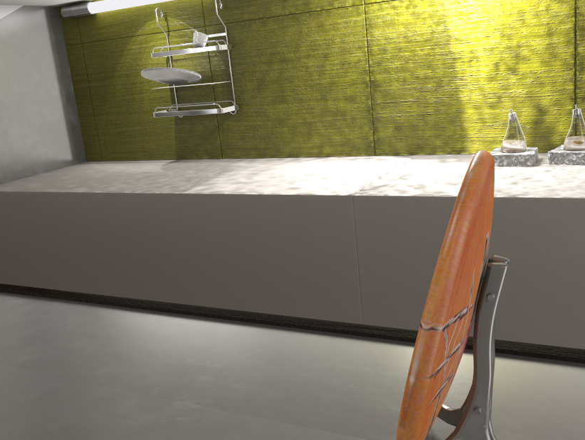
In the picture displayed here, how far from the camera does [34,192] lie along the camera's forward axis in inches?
70.4

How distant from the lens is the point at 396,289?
1.34 m

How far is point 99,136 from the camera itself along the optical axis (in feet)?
7.34

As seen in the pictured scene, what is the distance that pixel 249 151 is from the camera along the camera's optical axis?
197 centimetres

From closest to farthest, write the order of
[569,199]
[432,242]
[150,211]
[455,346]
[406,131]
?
[455,346], [569,199], [432,242], [150,211], [406,131]

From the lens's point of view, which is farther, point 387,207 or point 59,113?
point 59,113

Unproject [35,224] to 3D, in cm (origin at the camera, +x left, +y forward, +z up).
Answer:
(75, 182, -1)

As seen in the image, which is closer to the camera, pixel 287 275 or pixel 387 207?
pixel 387 207

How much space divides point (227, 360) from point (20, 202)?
1472 mm

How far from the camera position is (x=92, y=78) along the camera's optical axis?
2181mm

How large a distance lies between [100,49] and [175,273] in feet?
3.10

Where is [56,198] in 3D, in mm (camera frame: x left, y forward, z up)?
(659, 1752, 59)

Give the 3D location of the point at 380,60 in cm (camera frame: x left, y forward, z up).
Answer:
(-24, 170, 43)

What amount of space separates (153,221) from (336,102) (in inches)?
24.2

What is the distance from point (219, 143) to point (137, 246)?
19.8 inches

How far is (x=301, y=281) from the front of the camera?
1451 mm

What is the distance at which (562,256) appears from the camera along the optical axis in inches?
46.0

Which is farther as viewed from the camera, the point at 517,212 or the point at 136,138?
the point at 136,138

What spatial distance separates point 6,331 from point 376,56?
128cm

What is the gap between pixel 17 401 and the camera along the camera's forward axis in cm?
53

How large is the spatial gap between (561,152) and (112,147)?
1490 millimetres

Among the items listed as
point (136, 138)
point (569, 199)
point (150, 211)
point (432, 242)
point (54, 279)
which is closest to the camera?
point (569, 199)

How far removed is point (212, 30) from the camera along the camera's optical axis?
75.2 inches
